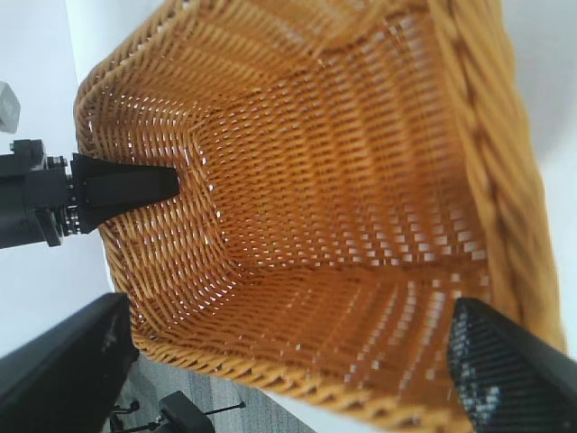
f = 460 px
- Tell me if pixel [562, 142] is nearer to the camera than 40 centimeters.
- Yes
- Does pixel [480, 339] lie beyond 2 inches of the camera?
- Yes
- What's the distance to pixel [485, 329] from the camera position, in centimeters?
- Roughly 10.2 centimeters
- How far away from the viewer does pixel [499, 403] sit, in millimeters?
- Roughly 97 millimeters
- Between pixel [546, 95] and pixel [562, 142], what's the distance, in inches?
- Roughly 0.9 inches
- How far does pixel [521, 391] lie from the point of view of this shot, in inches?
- Roughly 3.5 inches
